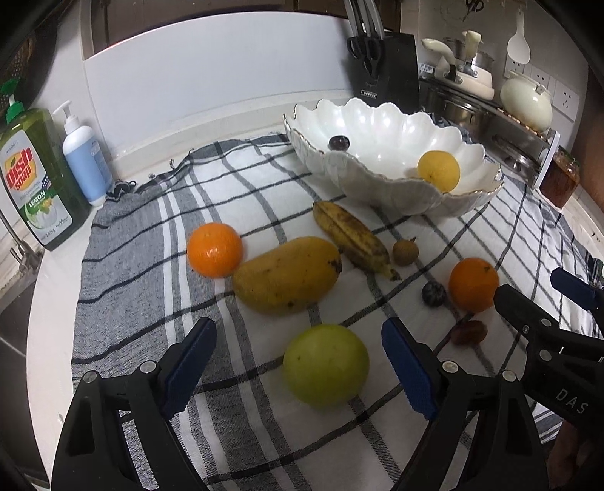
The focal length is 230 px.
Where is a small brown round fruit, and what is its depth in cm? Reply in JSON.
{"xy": [405, 252], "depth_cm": 17.9}
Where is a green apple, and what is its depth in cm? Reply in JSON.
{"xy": [325, 365], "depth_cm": 10.2}
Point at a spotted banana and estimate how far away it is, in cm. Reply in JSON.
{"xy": [353, 238], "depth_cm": 17.7}
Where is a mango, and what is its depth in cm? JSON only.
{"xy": [287, 274], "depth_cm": 14.6}
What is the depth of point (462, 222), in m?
0.228
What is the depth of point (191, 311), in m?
0.163
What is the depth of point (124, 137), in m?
0.276
